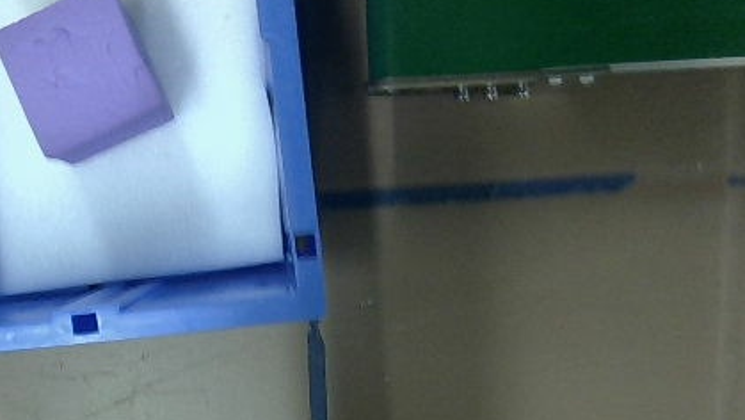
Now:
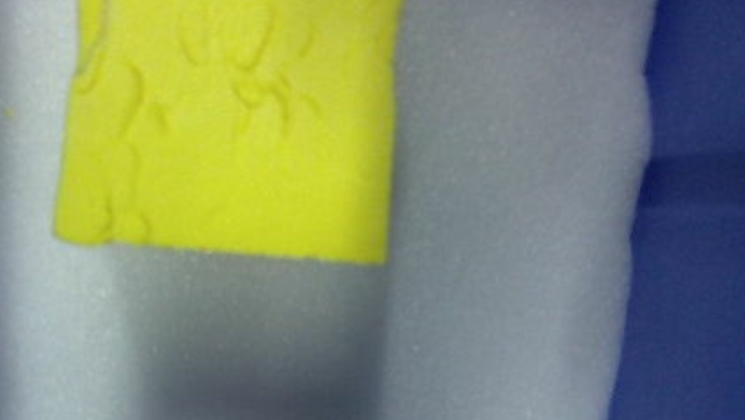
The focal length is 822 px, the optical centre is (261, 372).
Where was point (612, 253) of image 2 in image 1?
out of view
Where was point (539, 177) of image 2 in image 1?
out of view
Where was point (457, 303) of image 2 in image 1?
out of view
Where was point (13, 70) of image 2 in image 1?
out of view
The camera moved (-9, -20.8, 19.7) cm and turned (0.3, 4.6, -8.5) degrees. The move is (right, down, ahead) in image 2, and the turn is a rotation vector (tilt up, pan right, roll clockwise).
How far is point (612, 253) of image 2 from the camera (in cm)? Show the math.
In image 1: out of view, so can't triangulate
Estimated depth ≈ 20.6 cm
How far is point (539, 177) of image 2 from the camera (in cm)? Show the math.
In image 1: out of view, so can't triangulate
Estimated depth ≈ 20.4 cm
